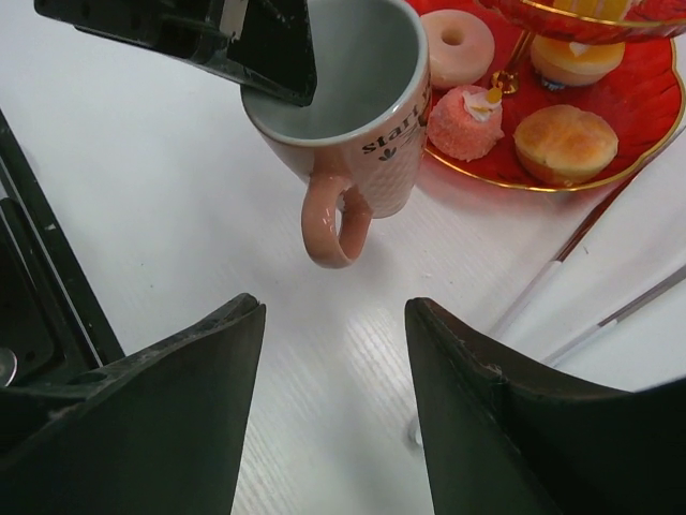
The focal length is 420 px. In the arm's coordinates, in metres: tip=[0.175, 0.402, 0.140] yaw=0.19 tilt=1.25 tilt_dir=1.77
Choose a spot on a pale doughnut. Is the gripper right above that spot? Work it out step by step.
Pale doughnut: at (461, 40)
Going straight down, the gripper lands at: (336, 360)
Gap right in the image ≈ 0.095 m
Gap up in the image ≈ 0.240 m
Image right, in the arm's axes = (cos(yaw), sin(yaw)) = (cos(0.19), sin(0.19)) = (0.982, 0.189)
Image up, in the arm's axes = (-sin(yaw), cos(yaw)) = (-0.189, 0.982)
Move = gap right * image right + gap up * image up = 0.095 * (0.982, 0.189) + 0.240 * (-0.189, 0.982) = (0.048, 0.254) m
Target = tip + move = (0.175, 0.402) + (0.048, 0.254) = (0.223, 0.656) m
Distance to move = sqrt(0.048^2 + 0.254^2) = 0.258 m
Lined up (within 0.02 m)? 0.258 >= 0.02, so no
